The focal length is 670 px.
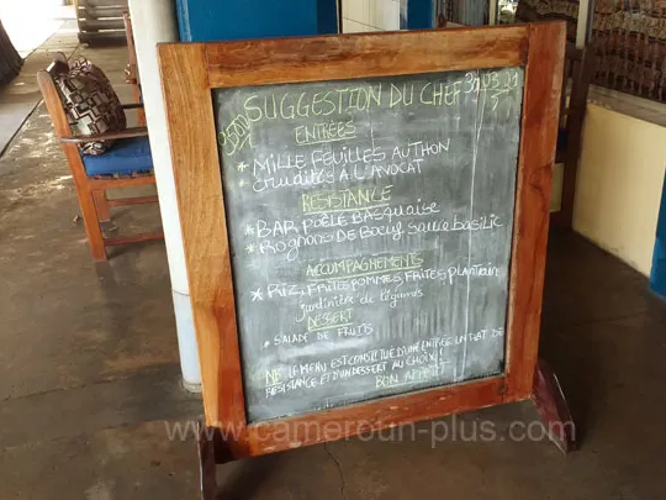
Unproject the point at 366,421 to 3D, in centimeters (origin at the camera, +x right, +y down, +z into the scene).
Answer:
(10, 51, 202)

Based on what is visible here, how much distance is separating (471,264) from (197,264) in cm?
77

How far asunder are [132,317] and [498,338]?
173 centimetres

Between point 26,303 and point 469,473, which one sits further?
point 26,303

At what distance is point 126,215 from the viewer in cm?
432

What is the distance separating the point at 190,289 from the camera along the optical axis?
174cm

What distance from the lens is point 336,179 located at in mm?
1744

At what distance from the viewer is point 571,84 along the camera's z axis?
3381 mm

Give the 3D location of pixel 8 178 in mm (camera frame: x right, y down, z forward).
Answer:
(-2436, -537, 5172)

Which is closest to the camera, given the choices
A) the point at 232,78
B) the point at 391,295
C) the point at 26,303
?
the point at 232,78

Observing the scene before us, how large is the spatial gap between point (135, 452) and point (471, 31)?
1636 millimetres

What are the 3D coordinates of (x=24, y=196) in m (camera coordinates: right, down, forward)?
(-2.12, -0.36, 4.73)

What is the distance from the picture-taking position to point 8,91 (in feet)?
27.8

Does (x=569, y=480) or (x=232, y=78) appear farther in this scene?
(x=569, y=480)

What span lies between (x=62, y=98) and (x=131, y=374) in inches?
58.6

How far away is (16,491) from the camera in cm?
206

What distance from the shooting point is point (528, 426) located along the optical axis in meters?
2.21

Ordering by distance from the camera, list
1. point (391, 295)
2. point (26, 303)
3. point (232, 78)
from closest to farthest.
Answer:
point (232, 78)
point (391, 295)
point (26, 303)

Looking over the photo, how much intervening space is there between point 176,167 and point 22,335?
175cm

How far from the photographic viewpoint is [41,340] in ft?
9.56

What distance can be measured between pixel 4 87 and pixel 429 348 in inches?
333

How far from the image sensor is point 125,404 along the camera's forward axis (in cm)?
245

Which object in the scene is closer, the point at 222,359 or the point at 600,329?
the point at 222,359
